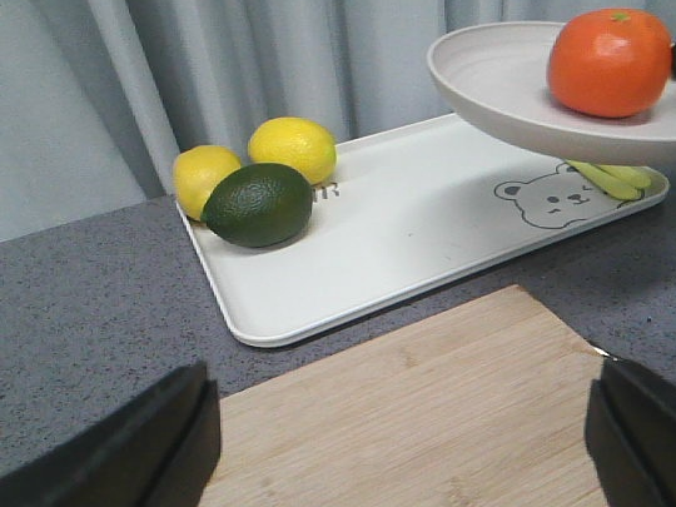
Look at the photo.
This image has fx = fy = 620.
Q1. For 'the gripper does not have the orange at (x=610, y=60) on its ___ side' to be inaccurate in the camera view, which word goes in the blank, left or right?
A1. right

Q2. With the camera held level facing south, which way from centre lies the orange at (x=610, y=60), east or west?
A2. west

